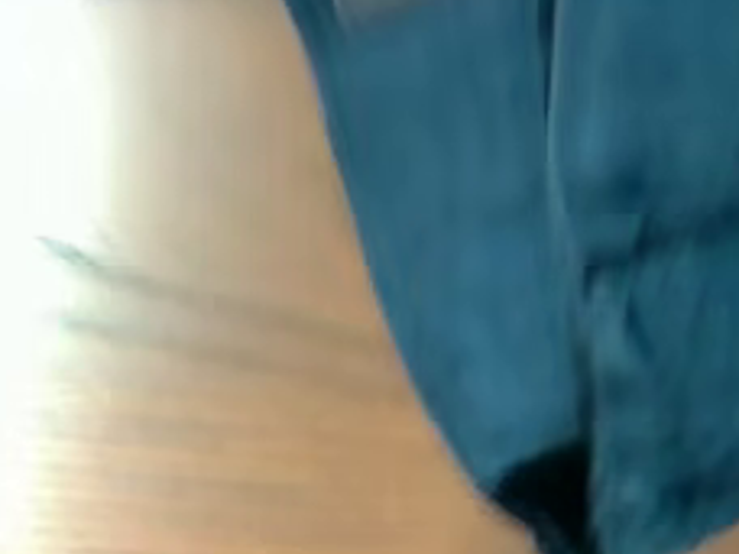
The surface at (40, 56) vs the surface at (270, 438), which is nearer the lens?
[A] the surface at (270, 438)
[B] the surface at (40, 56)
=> B
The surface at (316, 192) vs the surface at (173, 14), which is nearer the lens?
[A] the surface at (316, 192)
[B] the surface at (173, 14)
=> B
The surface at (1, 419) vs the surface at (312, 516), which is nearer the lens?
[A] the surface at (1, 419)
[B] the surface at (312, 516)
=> A
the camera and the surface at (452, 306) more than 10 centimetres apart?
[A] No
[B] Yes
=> B
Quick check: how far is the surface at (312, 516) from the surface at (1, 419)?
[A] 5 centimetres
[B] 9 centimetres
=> B
